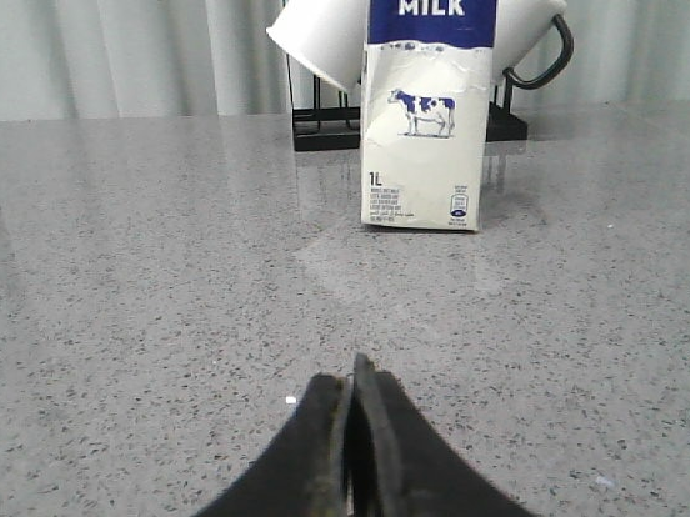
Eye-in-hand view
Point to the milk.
(429, 118)
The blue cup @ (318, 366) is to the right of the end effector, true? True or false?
I can't answer that: there isn't a blue cup in the photo.
